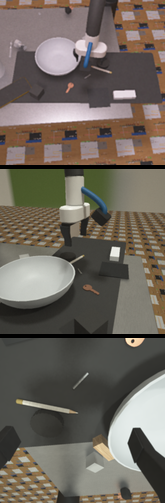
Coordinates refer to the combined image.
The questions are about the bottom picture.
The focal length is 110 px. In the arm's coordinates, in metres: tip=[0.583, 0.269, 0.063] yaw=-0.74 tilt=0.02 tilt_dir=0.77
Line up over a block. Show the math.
Block: pixel (102, 447)
Spot straight below the gripper: (80, 387)
Gap right in the image ~ 0.041 m
Gap up in the image ~ -0.105 m
Image right, in the arm's axes = (cos(yaw), sin(yaw)) = (cos(-0.74), sin(-0.74)) = (0.738, -0.674)
Image up, in the arm's axes = (-sin(yaw), cos(yaw)) = (0.674, 0.738)
Move = gap right * image right + gap up * image up = 0.041 * (0.738, -0.674) + (-0.105) * (0.674, 0.738) = (-0.041, -0.105) m
New position = tip + move = (0.583, 0.269) + (-0.041, -0.105) = (0.542, 0.164) m
Length of the move = sqrt((-0.041)**2 + (-0.105)**2) = 0.113 m
Lined up already (within 0.02 m)? 0.113 >= 0.02, so no
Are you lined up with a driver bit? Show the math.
Driver bit: pixel (80, 380)
Spot straight below the gripper: (80, 387)
Gap right in the image ~ 0.002 m
Gap up in the image ~ 0.011 m
Image right, in the arm's axes = (cos(yaw), sin(yaw)) = (cos(-0.74), sin(-0.74)) = (0.738, -0.674)
Image up, in the arm's axes = (-sin(yaw), cos(yaw)) = (0.674, 0.738)
Move = gap right * image right + gap up * image up = 0.002 * (0.738, -0.674) + 0.011 * (0.674, 0.738) = (0.009, 0.007) m
New position = tip + move = (0.583, 0.269) + (0.009, 0.007) = (0.592, 0.276) m
Length of the move = sqrt(0.009**2 + 0.007**2) = 0.011 m
Lined up (within 0.02 m)? 0.011 < 0.02, so yes
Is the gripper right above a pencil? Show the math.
Pencil: pixel (44, 406)
Spot straight below the gripper: (80, 387)
Gap right in the image ~ -0.056 m
Gap up in the image ~ -0.029 m
Image right, in the arm's axes = (cos(yaw), sin(yaw)) = (cos(-0.74), sin(-0.74)) = (0.738, -0.674)
Image up, in the arm's axes = (-sin(yaw), cos(yaw)) = (0.674, 0.738)
Move = gap right * image right + gap up * image up = -0.056 * (0.738, -0.674) + (-0.029) * (0.674, 0.738) = (-0.061, 0.016) m
New position = tip + move = (0.583, 0.269) + (-0.061, 0.016) = (0.522, 0.285) m
Length of the move = sqrt((-0.061)**2 + 0.016**2) = 0.063 m
Lined up (within 0.02 m)? 0.063 >= 0.02, so no
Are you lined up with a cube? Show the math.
Cube: pixel (94, 462)
Spot straight below the gripper: (80, 387)
Gap right in the image ~ 0.029 m
Gap up in the image ~ -0.150 m
Image right, in the arm's axes = (cos(yaw), sin(yaw)) = (cos(-0.74), sin(-0.74)) = (0.738, -0.674)
Image up, in the arm's axes = (-sin(yaw), cos(yaw)) = (0.674, 0.738)
Move = gap right * image right + gap up * image up = 0.029 * (0.738, -0.674) + (-0.150) * (0.674, 0.738) = (-0.080, -0.130) m
New position = tip + move = (0.583, 0.269) + (-0.080, -0.130) = (0.503, 0.139) m
Length of the move = sqrt((-0.080)**2 + (-0.130)**2) = 0.153 m
Lined up (within 0.02 m)? 0.153 >= 0.02, so no
